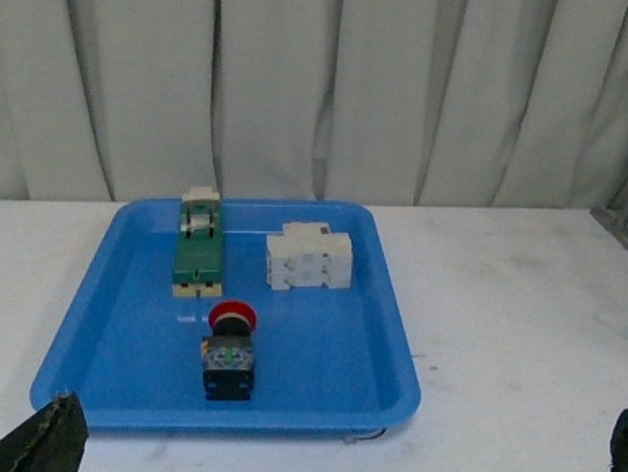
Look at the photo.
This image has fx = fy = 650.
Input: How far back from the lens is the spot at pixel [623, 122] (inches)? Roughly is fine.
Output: Roughly 27 inches.
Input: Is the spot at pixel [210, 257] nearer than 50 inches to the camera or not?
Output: Yes.
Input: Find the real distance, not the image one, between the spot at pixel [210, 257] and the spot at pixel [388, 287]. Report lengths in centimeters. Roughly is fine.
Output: Roughly 16 centimeters.
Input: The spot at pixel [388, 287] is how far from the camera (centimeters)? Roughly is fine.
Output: Roughly 54 centimeters.
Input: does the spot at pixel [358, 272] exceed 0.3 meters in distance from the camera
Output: Yes.
